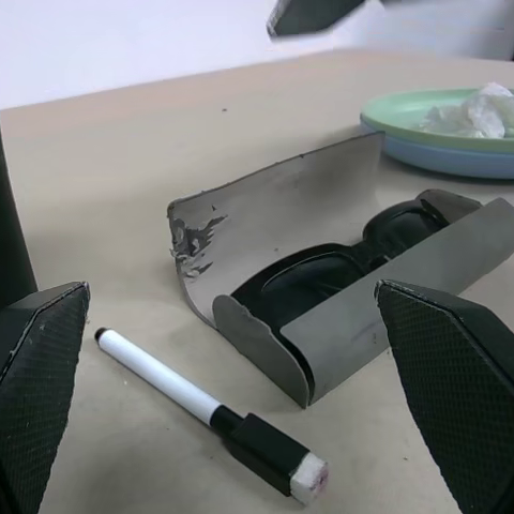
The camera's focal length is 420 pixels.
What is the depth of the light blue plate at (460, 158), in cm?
30.2
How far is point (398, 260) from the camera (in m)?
0.167
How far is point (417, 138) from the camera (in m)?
0.304
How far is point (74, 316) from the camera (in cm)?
9.4
